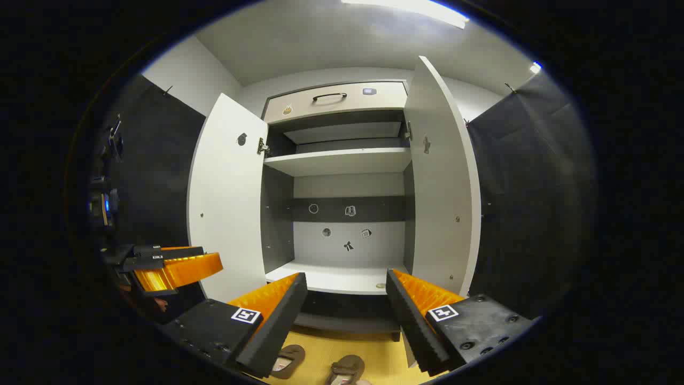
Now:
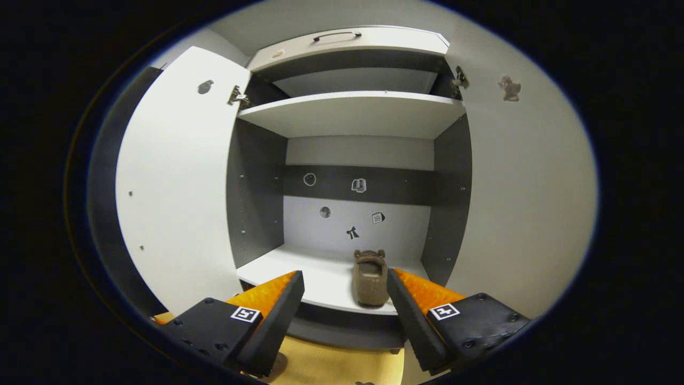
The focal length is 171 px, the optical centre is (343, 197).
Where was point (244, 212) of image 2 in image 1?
[269, 232]
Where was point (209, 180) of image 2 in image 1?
[249, 208]
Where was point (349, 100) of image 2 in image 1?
[340, 156]
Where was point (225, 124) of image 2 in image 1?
[256, 168]
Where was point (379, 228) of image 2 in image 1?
[368, 240]
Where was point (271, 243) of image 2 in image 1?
[286, 257]
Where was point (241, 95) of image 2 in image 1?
[265, 146]
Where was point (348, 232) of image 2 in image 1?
[345, 245]
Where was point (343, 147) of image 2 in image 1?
[336, 183]
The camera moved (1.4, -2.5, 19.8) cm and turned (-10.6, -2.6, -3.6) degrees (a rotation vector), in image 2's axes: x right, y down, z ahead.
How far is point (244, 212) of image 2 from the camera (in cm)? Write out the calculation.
Same point in image 1: (269, 232)
Lens distortion: too large to triangulate
Depth ≈ 39.6 cm
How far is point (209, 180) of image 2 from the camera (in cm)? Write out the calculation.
Same point in image 1: (249, 208)
Lens distortion: too large to triangulate
Depth ≈ 27.1 cm
